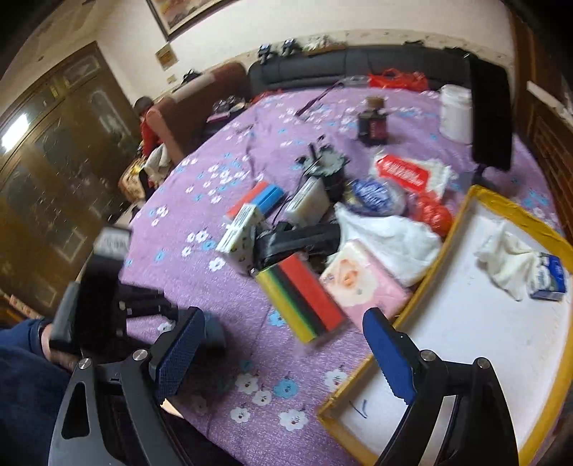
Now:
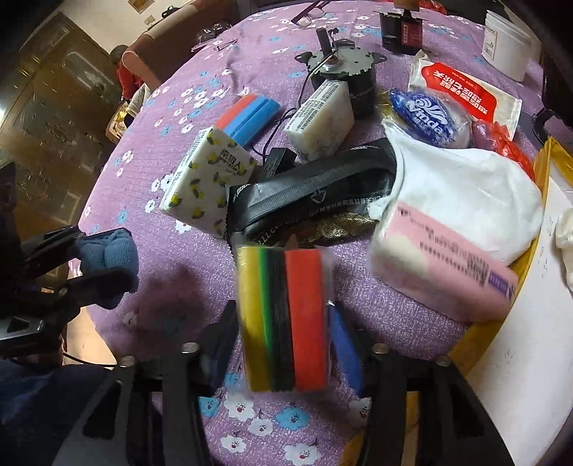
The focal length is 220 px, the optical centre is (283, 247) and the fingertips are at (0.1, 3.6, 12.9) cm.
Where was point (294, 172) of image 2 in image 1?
[291, 233]
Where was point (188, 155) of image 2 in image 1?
[238, 221]
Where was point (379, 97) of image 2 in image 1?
[345, 187]
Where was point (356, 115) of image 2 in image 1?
[331, 198]
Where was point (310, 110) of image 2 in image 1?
[299, 198]
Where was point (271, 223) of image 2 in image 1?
[278, 258]
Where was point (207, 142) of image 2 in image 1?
[252, 215]
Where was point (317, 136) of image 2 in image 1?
[304, 213]
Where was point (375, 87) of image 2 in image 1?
[344, 179]
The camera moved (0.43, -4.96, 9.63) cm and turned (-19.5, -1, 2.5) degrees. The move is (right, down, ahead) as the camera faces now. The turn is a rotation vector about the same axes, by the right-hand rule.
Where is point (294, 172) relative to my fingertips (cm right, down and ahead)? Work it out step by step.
In image 1: (291, 233)
Lens distortion: too large to triangulate
Depth ≈ 12.4 cm
Right of the camera ≈ 0.7 cm
Down from the camera ≈ -4.4 cm
Offset = (right, down, depth) - fingertips = (0.7, -4.4, 12.4) - (0.1, 3.6, 12.9) = (0.6, -8.0, -0.5) cm
Between the fingers? no
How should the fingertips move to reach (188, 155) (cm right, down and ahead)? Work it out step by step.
In image 1: (238, 221)
Lens distortion: too large to triangulate
Depth ≈ 13.2 cm
Right of the camera ≈ -6.5 cm
Down from the camera ≈ -6.4 cm
Offset = (right, down, depth) - fingertips = (-6.5, -6.4, 13.2) - (0.1, 3.6, 12.9) = (-6.6, -10.0, 0.3) cm
Between the fingers? no
